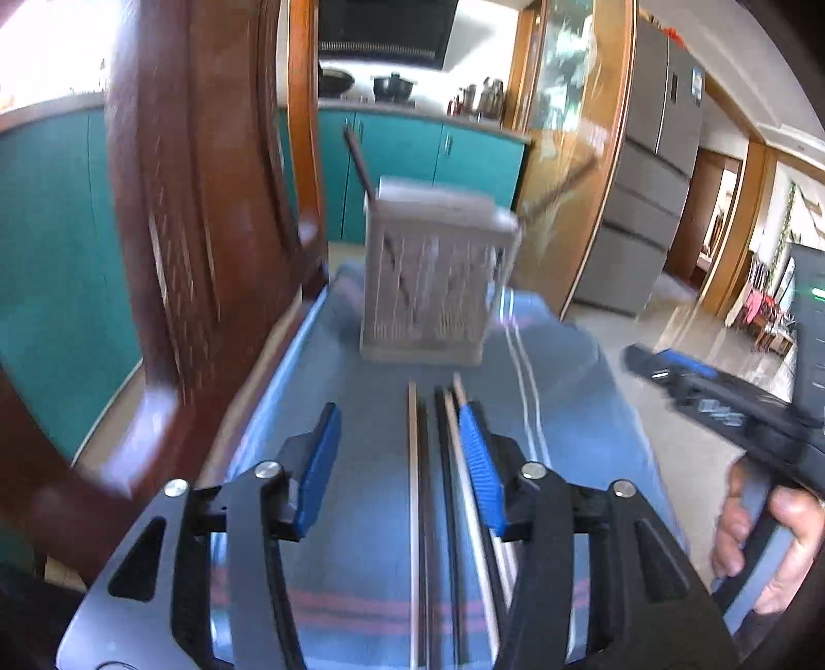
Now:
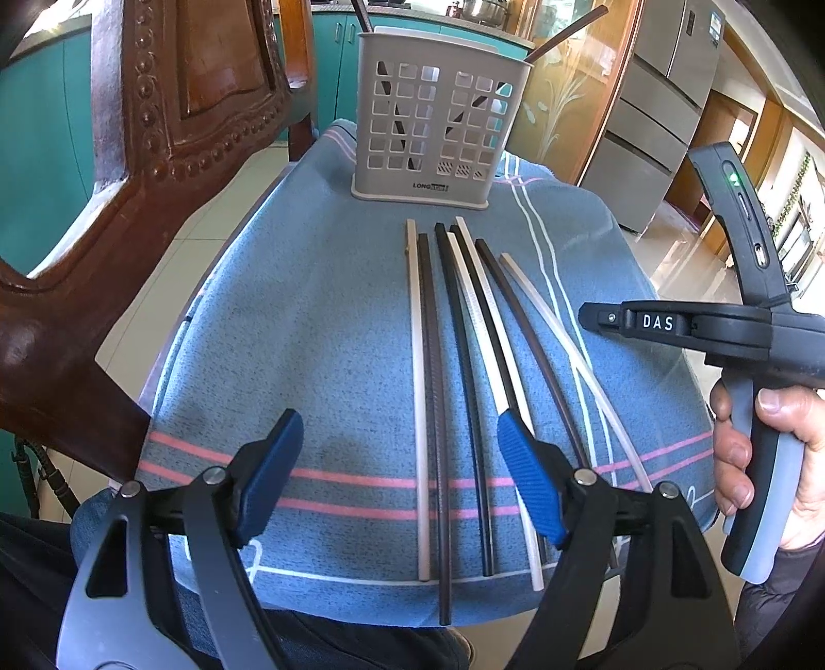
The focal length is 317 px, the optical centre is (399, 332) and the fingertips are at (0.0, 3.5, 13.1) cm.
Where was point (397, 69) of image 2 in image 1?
[401, 247]
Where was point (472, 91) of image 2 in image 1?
[467, 261]
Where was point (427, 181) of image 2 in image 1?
[428, 345]
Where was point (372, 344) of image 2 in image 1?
[378, 506]
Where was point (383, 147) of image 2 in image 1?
[388, 315]
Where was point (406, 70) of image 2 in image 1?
[408, 247]
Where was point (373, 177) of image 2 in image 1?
[379, 342]
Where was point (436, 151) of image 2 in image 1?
[435, 318]
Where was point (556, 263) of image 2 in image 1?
[539, 411]
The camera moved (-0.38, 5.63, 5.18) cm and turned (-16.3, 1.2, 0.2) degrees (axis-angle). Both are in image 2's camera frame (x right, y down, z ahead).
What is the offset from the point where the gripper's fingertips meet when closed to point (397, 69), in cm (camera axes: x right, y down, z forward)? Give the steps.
Match in image 1: (401, 247)
Lens distortion: too large to triangulate
Depth by eye ≈ 18.1 cm
Right of the camera ≈ -0.1 cm
Down from the camera ≈ -20.2 cm
Offset = (right, down, depth) - fingertips = (-0.1, -20.2, 18.1) - (0.0, 3.5, 13.1) = (-0.1, -23.7, 5.0) cm
If I closed now, would that point be between the fingertips? no
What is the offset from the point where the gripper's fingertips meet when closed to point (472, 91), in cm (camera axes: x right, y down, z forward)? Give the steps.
Match in image 1: (467, 261)
Lens distortion: too large to triangulate
Depth by eye ≈ 19.6 cm
Right of the camera ≈ 5.9 cm
Down from the camera ≈ -19.5 cm
Offset = (right, down, depth) - fingertips = (5.9, -19.5, 19.6) - (0.0, 3.5, 13.1) = (5.9, -23.0, 6.5) cm
If I closed now, would that point be between the fingertips? no
